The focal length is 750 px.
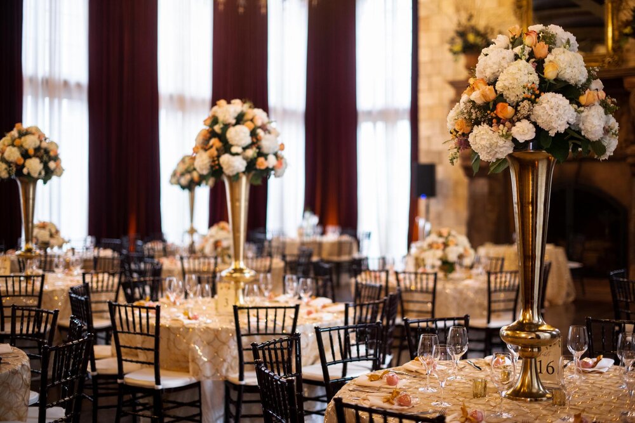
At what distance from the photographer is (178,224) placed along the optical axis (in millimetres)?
14055

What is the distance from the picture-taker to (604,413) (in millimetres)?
2840

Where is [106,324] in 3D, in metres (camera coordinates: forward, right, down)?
(6.68, -1.88, 1.01)

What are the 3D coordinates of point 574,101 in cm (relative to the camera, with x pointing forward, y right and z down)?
(286, 99, -42)

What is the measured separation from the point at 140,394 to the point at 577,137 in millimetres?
4325

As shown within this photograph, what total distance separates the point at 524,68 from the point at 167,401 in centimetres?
330

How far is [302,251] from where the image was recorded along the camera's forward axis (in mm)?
10297

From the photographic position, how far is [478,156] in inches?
120

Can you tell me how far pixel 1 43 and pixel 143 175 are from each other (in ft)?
10.7

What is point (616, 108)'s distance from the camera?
3.04m

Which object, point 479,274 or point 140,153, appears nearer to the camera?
point 479,274

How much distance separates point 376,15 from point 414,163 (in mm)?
3997

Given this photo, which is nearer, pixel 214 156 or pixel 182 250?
pixel 214 156

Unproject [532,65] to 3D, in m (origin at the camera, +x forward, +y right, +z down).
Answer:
(2.82, 0.81, -0.55)

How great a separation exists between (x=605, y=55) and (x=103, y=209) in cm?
847

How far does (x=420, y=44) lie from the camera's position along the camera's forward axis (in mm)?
13102

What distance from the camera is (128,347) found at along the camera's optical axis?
4664mm

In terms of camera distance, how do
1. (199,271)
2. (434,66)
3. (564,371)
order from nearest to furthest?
(564,371)
(199,271)
(434,66)

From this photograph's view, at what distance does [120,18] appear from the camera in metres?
13.1

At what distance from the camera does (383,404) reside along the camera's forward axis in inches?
115

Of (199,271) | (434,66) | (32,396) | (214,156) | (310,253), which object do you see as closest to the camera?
(32,396)

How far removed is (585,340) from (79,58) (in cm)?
1128
